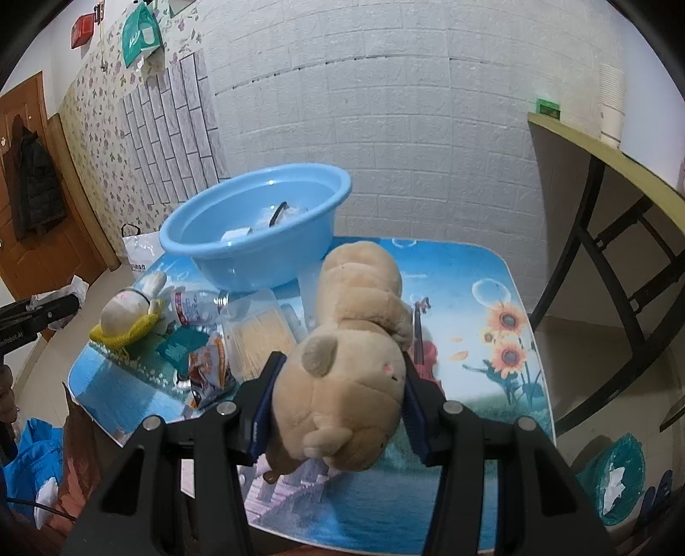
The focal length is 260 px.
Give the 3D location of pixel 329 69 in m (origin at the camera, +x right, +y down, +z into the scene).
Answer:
(-0.027, -0.535, 0.472)

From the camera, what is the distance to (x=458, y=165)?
0.551 meters

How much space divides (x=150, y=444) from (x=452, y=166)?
700mm

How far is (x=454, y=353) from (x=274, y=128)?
719mm

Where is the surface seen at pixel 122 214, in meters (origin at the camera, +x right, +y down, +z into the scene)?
(-1.338, -0.461, 1.154)

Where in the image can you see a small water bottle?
(193, 306)

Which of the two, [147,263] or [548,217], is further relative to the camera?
[147,263]

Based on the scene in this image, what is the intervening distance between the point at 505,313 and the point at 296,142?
66.2 centimetres

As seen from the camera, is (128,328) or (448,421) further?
(128,328)

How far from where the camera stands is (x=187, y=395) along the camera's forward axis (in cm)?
19.9

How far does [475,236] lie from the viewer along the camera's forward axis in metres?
0.664

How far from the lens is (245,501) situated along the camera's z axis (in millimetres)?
130

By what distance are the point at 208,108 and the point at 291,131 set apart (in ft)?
1.053

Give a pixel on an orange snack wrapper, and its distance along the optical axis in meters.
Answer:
(210, 368), 0.180 meters

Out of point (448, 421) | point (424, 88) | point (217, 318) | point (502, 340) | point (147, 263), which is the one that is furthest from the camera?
point (147, 263)

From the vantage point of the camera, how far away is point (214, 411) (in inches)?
2.73

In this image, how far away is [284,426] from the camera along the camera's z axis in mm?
75

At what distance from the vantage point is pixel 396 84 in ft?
1.515

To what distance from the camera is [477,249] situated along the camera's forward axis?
32.2cm
